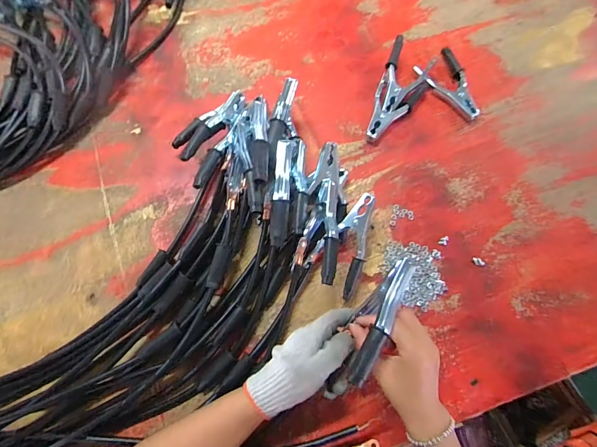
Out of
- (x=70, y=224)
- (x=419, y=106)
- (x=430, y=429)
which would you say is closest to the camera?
(x=430, y=429)

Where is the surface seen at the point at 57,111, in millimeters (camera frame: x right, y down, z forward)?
(-388, -181, 553)

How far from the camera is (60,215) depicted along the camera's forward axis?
538 millimetres

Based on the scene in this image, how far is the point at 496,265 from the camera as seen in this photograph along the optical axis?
20.45 inches

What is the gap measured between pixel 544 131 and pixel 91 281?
30.98 inches

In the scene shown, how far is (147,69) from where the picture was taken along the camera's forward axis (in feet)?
2.069

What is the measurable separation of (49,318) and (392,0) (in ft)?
2.750

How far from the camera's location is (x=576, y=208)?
21.68 inches

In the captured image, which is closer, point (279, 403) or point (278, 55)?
point (279, 403)

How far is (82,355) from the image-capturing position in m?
0.459

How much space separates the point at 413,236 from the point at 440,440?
27.0 centimetres

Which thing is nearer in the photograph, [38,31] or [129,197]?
[129,197]

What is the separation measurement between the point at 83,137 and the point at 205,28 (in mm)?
311

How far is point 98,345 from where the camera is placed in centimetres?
46.1

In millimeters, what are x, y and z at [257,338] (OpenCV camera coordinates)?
(-57, 160, 477)

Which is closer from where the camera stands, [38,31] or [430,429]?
[430,429]

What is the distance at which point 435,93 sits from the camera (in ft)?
2.032

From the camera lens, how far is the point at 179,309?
18.33 inches

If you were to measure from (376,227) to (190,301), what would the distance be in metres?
0.295

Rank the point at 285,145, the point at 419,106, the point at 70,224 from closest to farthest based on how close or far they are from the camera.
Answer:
the point at 285,145
the point at 70,224
the point at 419,106

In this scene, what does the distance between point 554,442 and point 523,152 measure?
0.582 m

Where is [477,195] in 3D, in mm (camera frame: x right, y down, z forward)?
(289, -45, 555)

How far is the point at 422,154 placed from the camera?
0.586 meters
